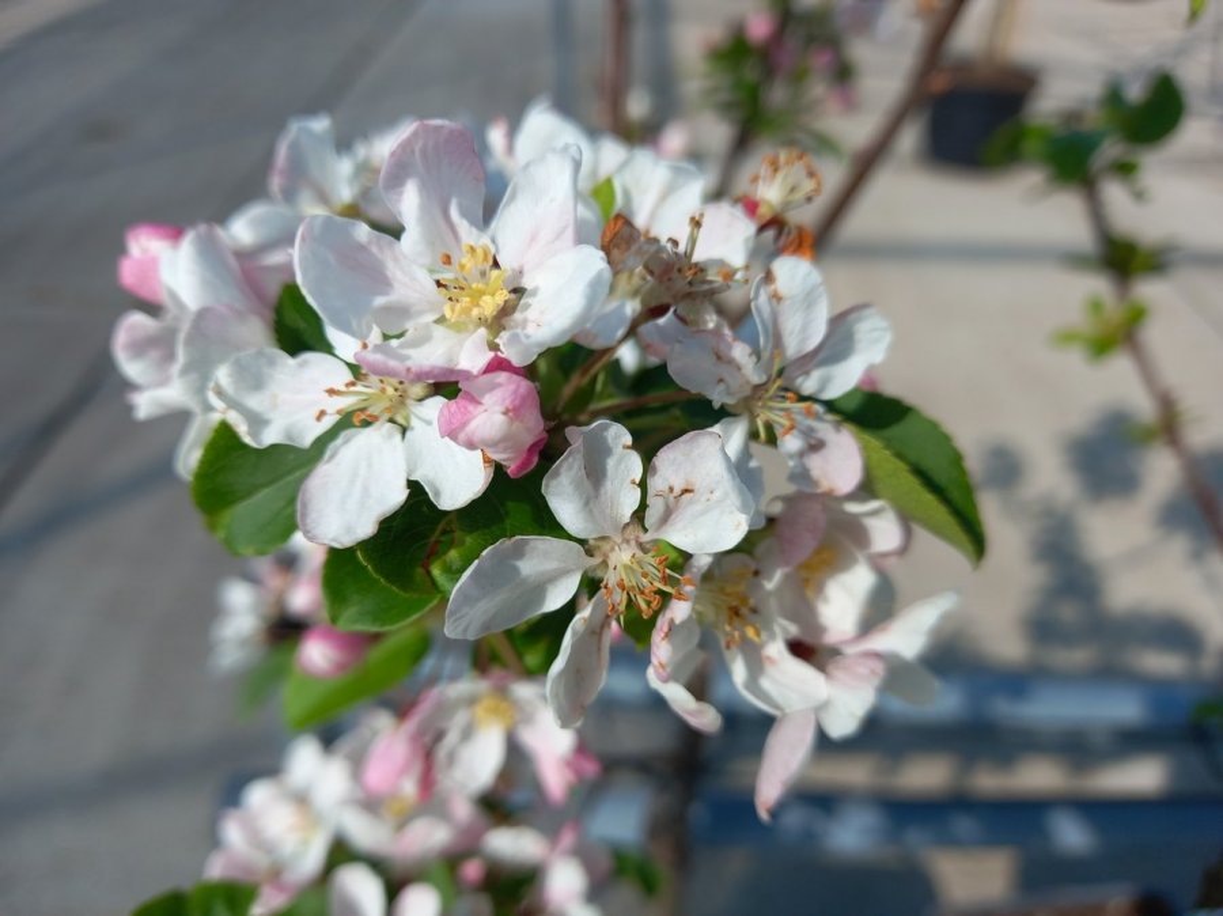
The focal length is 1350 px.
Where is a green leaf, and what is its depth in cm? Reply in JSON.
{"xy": [454, 533], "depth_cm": 17.5}
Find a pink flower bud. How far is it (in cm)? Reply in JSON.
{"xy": [498, 417], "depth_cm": 15.8}
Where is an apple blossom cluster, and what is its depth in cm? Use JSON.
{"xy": [527, 468], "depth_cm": 16.8}
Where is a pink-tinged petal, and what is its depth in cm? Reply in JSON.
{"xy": [514, 585], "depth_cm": 16.6}
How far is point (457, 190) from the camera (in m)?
0.176
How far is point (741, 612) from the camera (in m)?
0.187
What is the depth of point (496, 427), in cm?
15.9
